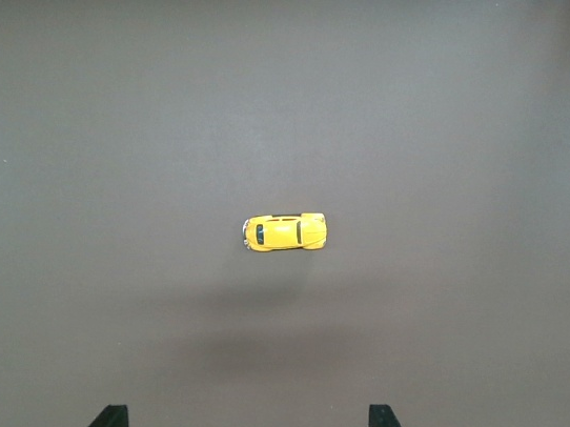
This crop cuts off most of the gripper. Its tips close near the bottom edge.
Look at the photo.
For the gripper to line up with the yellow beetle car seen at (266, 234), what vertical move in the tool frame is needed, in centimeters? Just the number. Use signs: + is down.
-6.0
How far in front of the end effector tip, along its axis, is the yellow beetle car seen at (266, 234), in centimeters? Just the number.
35.9
